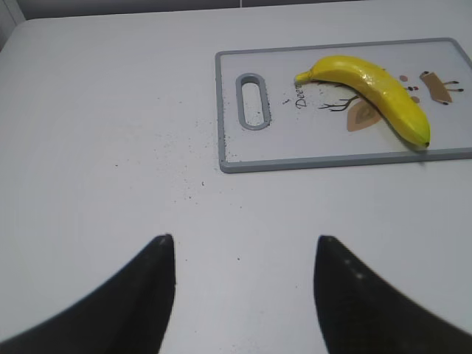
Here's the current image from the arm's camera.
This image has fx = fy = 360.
Query: need to line the fingers up with the board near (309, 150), which way, left or right? Reply in plain English.
Result: From what I can see, right.
Query: need to line the fingers up with the banana, which way, left or right? Reply in plain English.
Result: From what I can see, right.
Query: Teleop check — nudging the hand 700 millimeters forward, would it still be short of the board?
Result: no
